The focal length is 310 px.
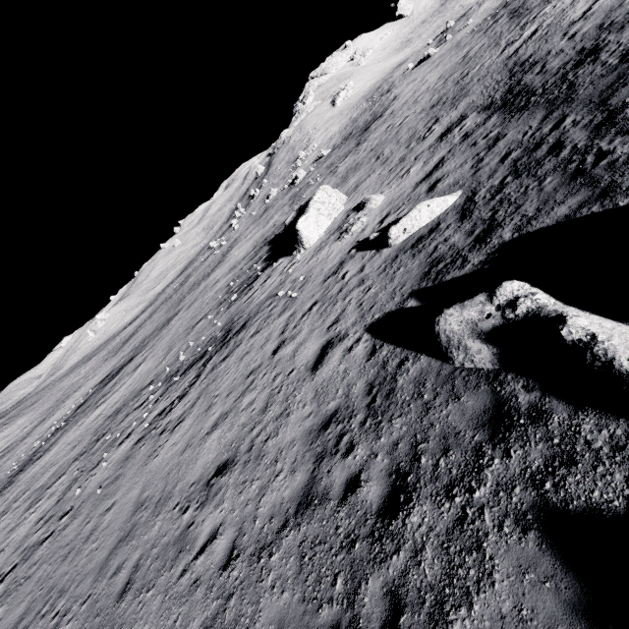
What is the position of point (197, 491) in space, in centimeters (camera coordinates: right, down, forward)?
(-350, 529, 938)

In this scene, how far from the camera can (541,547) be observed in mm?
3654

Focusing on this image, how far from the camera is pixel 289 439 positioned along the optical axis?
8344 millimetres

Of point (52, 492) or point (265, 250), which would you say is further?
point (265, 250)

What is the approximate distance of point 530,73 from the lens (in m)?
17.0

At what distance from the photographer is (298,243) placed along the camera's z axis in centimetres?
2117

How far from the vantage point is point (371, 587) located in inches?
181

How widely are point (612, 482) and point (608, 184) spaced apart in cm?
680

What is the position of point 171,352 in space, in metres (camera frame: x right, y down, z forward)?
(-11.30, 2.99, 24.86)

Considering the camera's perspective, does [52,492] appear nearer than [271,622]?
No

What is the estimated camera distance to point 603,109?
9484 mm

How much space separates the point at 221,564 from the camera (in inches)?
268

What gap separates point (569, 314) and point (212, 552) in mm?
8722

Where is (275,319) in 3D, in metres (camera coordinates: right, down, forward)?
(-1.89, 0.26, 15.31)

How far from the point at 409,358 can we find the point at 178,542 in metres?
7.70

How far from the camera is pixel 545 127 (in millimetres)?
11250

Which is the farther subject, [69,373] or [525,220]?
[69,373]

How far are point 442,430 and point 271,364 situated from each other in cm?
775

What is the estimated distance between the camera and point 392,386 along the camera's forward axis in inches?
285

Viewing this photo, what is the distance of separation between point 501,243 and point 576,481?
611 centimetres

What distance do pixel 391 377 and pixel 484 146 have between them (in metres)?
12.2

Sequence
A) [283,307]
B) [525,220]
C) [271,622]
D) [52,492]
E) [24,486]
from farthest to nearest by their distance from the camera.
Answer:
[24,486] → [52,492] → [283,307] → [525,220] → [271,622]

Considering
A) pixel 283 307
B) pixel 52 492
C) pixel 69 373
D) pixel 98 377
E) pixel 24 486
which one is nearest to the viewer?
pixel 283 307
